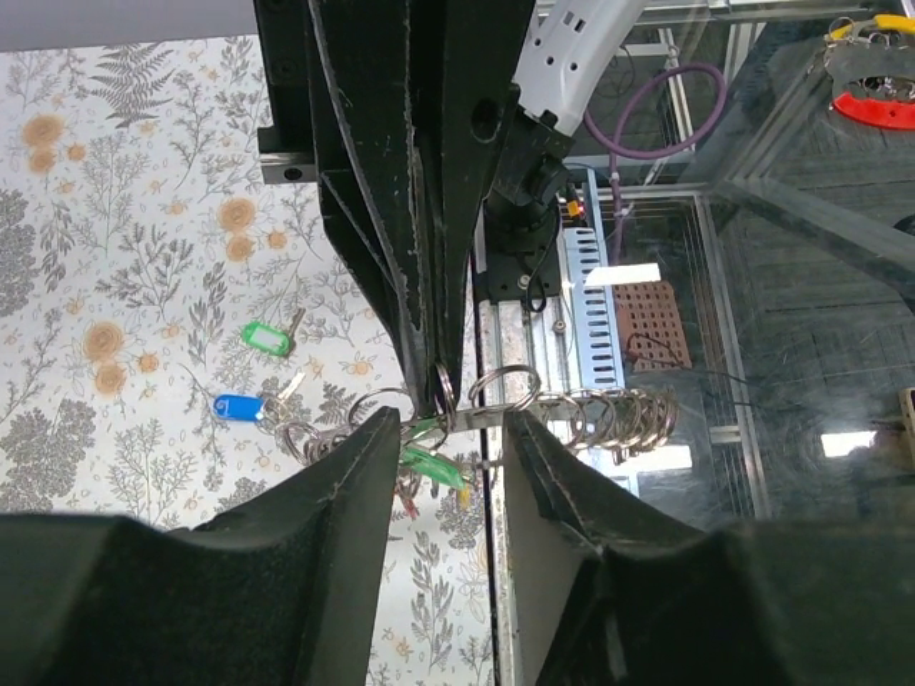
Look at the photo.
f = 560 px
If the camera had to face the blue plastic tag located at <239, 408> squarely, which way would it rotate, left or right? left
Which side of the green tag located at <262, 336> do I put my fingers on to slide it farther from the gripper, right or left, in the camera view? right
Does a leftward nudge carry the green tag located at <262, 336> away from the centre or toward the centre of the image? away from the centre
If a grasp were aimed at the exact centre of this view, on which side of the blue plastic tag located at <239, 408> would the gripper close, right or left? right
